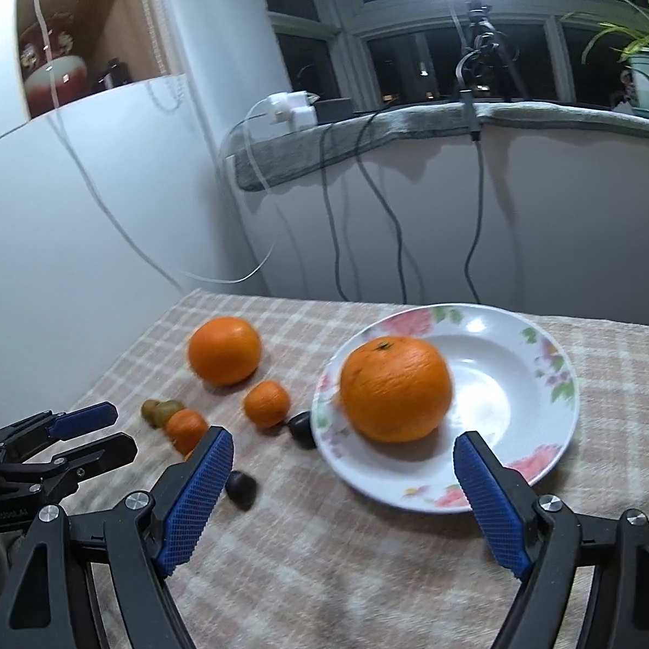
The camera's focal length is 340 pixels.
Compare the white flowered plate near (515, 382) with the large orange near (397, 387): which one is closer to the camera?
The large orange
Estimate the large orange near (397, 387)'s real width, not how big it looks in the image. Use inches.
Roughly 2.7 inches
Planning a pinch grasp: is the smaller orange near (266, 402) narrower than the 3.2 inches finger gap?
Yes
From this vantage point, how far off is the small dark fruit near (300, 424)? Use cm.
Roughly 23.5 centimeters
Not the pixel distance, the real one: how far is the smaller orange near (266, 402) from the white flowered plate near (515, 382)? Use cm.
Roughly 18.4 centimeters
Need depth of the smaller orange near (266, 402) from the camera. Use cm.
Roughly 24.6 centimeters
